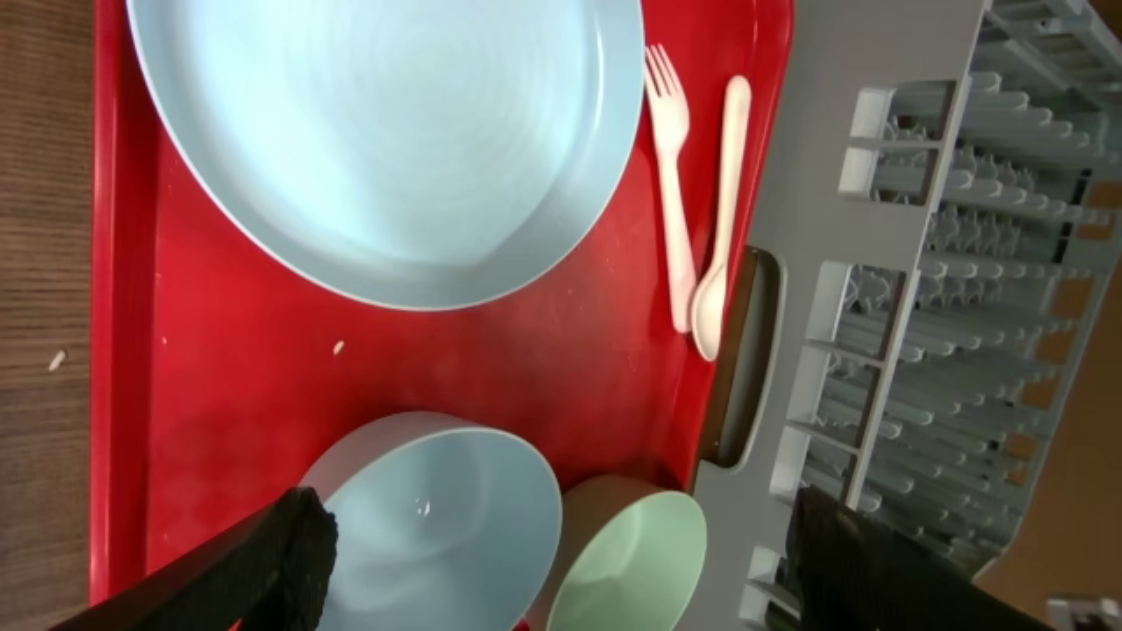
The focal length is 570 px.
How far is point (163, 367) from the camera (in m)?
0.189
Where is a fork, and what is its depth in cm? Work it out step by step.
Position in the image: (668, 106)
Edges: (660, 44), (689, 300)
Size in the image = √((689 - 660)² + (300 - 44)²) = 258 px
True size ≈ 13.5 cm
Distance = focal length · true size / size in the image = 570 · 13.5 / 258 = 29.8 cm
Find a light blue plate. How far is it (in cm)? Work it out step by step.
Position in the image: (404, 132)
Edges: (183, 155), (628, 155)
Size in the image = 628 - 183 = 445 px
True size ≈ 17.0 cm
Distance = focal length · true size / size in the image = 570 · 17.0 / 445 = 21.8 cm
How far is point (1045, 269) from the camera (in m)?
0.591
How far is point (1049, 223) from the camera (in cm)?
59.1
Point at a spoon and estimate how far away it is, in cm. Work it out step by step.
Position in the image: (707, 305)
Edges: (701, 354), (736, 75)
Size in the image = √((736 - 701)² + (354 - 75)²) = 281 px
True size ≈ 15.6 cm
Distance = focal length · true size / size in the image = 570 · 15.6 / 281 = 31.6 cm
